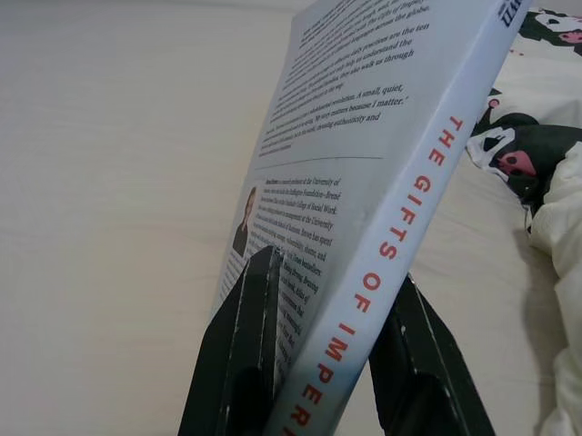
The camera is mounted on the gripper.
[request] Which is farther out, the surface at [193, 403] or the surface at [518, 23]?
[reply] Looks like the surface at [518, 23].
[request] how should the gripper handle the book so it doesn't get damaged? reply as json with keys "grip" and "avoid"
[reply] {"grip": "hold it firmly across its thickness, with a finger on each cover", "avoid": "squeezing too hard, bending the covers or letting the pages fan out"}
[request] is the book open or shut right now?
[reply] shut
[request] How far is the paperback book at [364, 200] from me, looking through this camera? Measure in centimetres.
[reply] 8.2 cm or so.
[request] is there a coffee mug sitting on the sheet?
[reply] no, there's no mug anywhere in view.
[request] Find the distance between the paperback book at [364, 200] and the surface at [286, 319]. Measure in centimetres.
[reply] Straight line: 3.6 cm.
